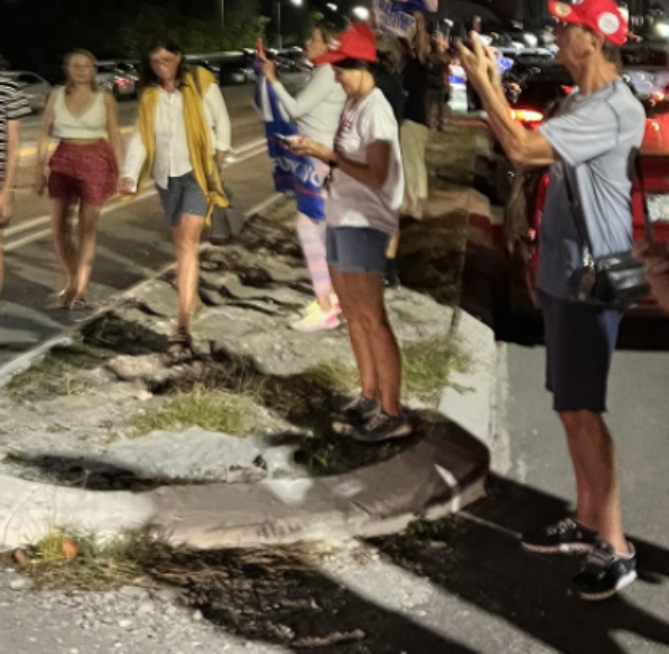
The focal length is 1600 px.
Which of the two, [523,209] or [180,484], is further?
[523,209]

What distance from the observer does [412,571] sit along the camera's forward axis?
5551mm

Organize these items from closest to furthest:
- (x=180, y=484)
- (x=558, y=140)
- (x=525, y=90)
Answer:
(x=558, y=140), (x=180, y=484), (x=525, y=90)

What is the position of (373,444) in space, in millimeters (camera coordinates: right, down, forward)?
(168, 498, 6821)

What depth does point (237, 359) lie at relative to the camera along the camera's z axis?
8.63 m

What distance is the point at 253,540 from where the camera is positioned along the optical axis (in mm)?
5710

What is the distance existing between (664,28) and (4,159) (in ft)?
77.4

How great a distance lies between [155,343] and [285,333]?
81cm

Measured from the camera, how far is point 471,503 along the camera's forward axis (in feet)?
21.1

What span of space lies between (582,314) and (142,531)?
1.72m

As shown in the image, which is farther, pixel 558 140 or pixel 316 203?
pixel 316 203

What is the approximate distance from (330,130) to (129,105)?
1562 inches

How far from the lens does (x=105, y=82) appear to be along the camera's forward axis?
54637 millimetres

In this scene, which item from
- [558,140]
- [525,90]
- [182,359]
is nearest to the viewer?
[558,140]

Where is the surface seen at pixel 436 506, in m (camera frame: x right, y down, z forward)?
(0.39, 0.69, 6.20)

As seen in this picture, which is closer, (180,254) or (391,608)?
(391,608)

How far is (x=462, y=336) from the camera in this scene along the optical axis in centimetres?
952

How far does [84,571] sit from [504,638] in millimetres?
1431

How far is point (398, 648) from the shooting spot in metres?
4.87

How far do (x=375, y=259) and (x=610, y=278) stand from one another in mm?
2475

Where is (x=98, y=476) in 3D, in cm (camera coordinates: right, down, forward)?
(-92, 59, 632)

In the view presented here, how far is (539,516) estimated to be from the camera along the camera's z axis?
6.29 metres

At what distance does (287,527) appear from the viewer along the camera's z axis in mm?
5761
